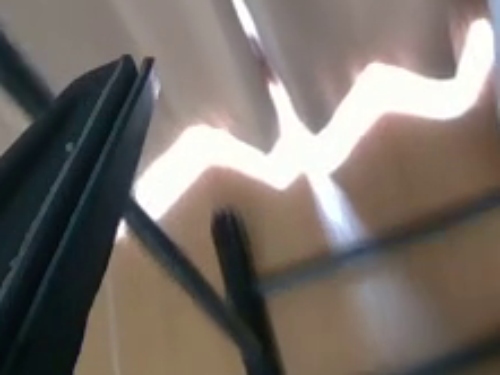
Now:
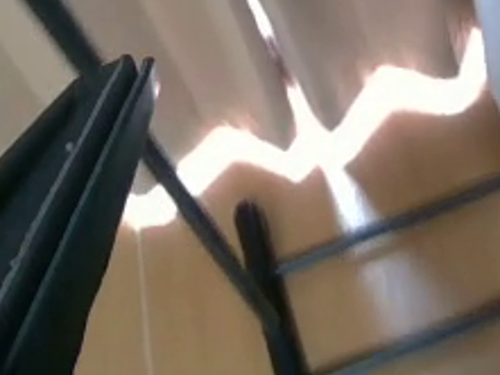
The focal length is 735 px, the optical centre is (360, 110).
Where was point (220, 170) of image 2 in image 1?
[196, 174]
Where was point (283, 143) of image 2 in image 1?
[265, 146]
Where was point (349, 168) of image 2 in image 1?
[335, 175]
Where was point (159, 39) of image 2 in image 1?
[131, 37]
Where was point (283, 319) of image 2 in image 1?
[265, 344]
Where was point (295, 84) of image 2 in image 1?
[278, 82]
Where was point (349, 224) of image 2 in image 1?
[336, 237]
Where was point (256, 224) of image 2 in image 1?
[235, 235]
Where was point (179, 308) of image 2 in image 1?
[151, 325]
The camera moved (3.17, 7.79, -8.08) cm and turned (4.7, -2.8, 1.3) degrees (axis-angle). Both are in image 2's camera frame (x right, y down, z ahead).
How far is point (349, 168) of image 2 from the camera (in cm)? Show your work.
Match in image 1: (335, 175)
Lens distortion: small
Without the rotation = (335, 175) rotated by (-4.7, 2.8, -1.3) degrees = (373, 236)
Disparity in y = 236 - 168 = 68 px
Pixels from centre = 236 - 110 = 126 px
Depth = (focal length * move down - pixels from centre * move ahead) / disparity = (735 * 7.79 - 126 * (-8.08)) / 68 = (5725.65 - (-1018.08)) / 68 = 6743.73 / 68 = 99.2 cm
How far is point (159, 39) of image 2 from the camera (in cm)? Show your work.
Match in image 1: (131, 37)
Lens distortion: small
Without the rotation = (131, 37) rotated by (-4.7, 2.8, -1.3) degrees = (170, 103)
Disparity in y = 103 - 39 = 64 px
Pixels from centre = 103 - 110 = -7 px
Depth = (focal length * move down - pixels from centre * move ahead) / disparity = (735 * 7.79 - (-7) * (-8.08)) / 64 = (5725.65 - 56.56) / 64 = 5669.09 / 64 = 88.6 cm
